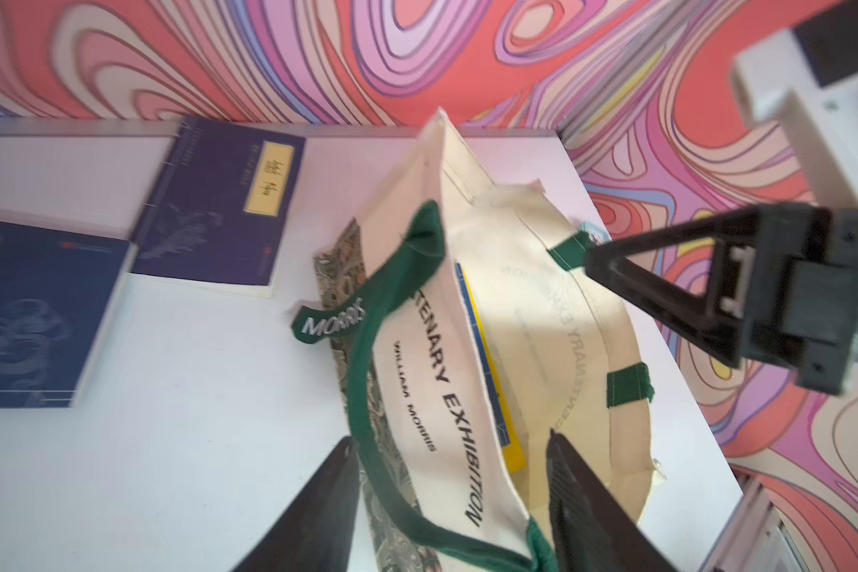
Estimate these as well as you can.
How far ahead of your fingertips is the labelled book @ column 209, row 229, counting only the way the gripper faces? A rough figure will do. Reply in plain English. Roughly 10 in.
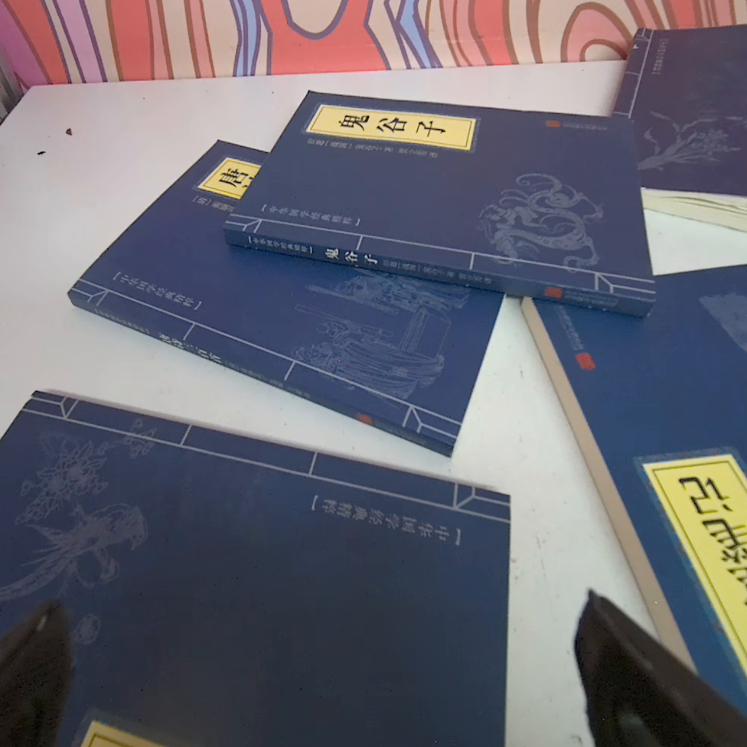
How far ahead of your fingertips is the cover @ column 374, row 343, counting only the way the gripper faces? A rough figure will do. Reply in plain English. Roughly 5 in.
